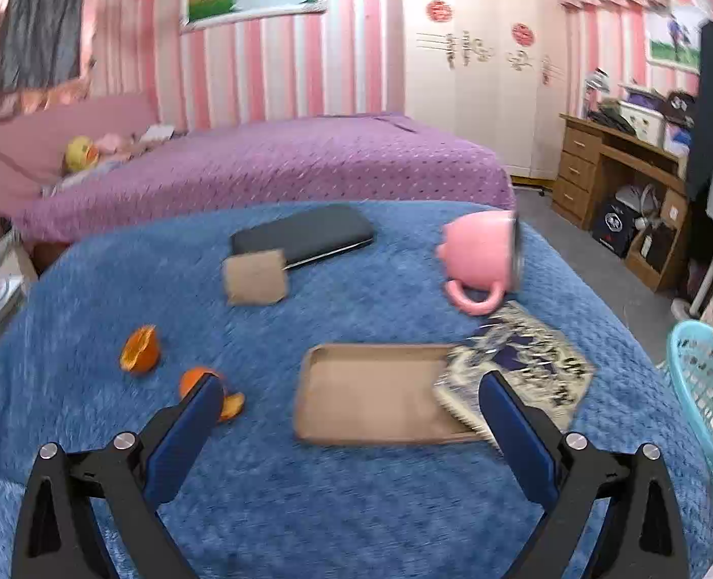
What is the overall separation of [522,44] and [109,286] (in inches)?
117.19

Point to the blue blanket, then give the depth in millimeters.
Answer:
(299, 524), 125 millimeters

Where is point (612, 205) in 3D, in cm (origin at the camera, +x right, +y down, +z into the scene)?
(162.8, -53.1, 144.7)

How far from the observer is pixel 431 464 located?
15.4 cm

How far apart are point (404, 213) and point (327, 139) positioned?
33.14 inches

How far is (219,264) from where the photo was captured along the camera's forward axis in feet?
1.047

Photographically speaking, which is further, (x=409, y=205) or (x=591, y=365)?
(x=409, y=205)

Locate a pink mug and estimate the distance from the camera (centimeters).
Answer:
(482, 260), 25.5 centimeters

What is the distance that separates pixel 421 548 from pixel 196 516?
0.120 m

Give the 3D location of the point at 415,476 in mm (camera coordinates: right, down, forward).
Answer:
(33, 103, 149)

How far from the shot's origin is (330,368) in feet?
0.695

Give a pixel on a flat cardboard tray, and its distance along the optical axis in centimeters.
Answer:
(370, 397), 19.3 centimeters

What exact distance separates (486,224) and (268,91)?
9.278 feet

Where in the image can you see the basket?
(710, 397)

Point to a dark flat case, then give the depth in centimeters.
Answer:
(304,235), 34.0 centimeters

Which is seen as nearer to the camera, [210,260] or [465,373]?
[465,373]

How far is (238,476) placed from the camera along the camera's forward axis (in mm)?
146

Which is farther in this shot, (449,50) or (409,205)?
(449,50)

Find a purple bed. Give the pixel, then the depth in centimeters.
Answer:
(258,169), 88.1 centimeters

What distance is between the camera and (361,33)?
6.870 feet

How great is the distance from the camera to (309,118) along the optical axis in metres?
2.161

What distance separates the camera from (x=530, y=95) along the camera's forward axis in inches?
77.62

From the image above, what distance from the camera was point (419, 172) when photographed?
0.927 metres
